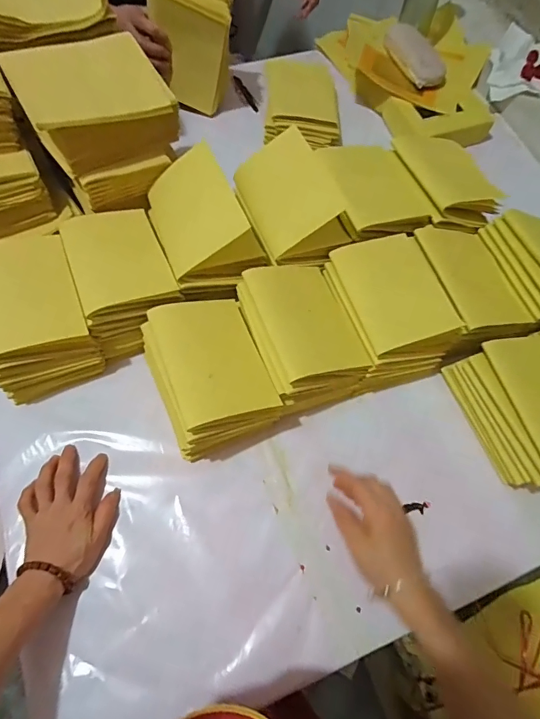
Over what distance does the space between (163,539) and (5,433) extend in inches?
9.61

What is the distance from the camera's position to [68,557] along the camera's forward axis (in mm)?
451

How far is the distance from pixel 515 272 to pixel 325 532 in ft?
1.425

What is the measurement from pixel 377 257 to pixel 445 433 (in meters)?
0.255

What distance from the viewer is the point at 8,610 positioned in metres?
0.402

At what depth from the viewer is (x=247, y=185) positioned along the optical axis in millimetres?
592

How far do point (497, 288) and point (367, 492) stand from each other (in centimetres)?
35.9

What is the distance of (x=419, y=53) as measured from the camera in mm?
792

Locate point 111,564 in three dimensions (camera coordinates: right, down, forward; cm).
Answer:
(-18.3, 23.6, 48.6)

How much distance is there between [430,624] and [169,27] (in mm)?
886

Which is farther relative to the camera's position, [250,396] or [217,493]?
[217,493]

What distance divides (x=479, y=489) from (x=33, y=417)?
577 millimetres

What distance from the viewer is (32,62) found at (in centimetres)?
50.4

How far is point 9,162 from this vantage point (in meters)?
0.551

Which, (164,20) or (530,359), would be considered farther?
(164,20)

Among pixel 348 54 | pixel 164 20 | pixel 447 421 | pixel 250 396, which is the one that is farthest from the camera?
pixel 348 54

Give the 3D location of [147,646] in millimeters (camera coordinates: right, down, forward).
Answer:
(-130, 307, 451)

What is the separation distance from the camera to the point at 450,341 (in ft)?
1.741

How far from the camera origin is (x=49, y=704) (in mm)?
426

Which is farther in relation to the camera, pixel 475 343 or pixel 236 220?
pixel 236 220

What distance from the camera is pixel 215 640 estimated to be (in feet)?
1.473

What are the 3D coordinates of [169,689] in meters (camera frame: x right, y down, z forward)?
(-0.102, 0.335, 0.429)

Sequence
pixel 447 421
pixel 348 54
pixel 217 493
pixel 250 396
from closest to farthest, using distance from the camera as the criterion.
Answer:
1. pixel 250 396
2. pixel 217 493
3. pixel 447 421
4. pixel 348 54
